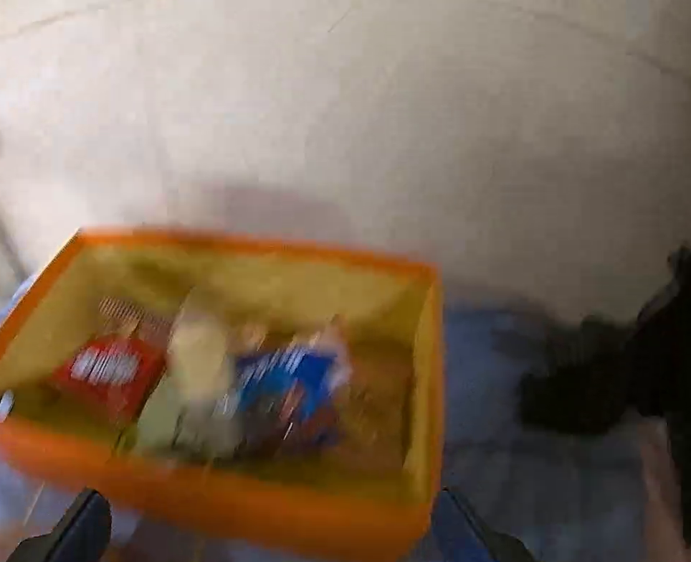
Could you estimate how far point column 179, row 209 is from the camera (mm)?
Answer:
425 millimeters
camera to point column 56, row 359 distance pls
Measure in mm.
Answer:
328 millimeters
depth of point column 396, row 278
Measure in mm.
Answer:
371 millimeters
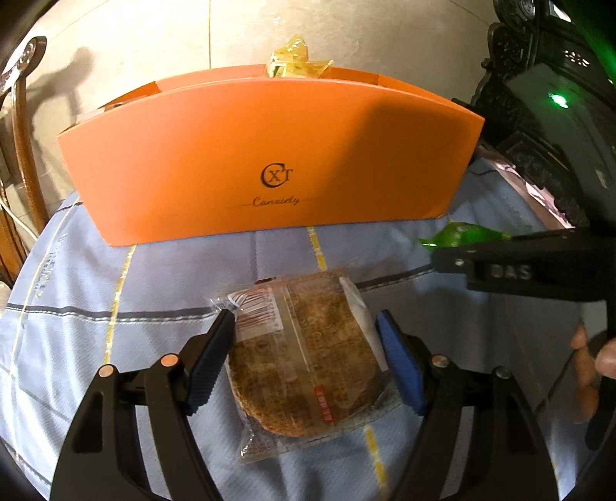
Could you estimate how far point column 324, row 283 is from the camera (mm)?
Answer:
122 millimeters
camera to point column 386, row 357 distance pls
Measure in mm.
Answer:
93 millimeters
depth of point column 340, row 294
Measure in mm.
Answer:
118 millimeters
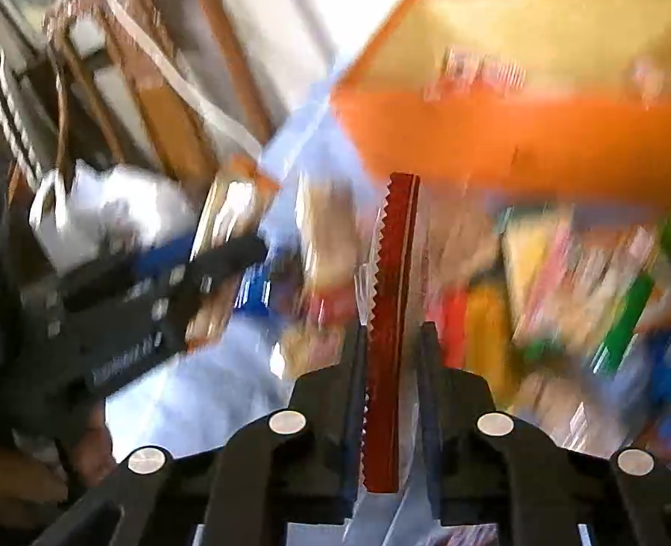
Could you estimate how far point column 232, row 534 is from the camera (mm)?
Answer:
56 millimeters
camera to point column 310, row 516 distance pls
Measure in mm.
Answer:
72 millimeters
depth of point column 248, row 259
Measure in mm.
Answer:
220 millimeters
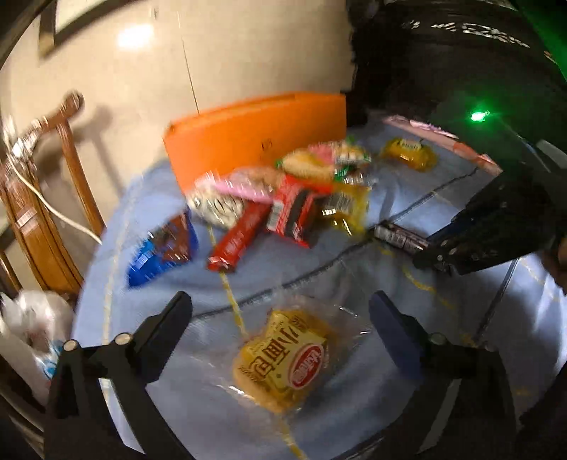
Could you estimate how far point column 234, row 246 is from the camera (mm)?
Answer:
220 millimeters
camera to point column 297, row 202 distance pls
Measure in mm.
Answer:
218 millimeters
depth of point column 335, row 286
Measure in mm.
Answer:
184 millimeters
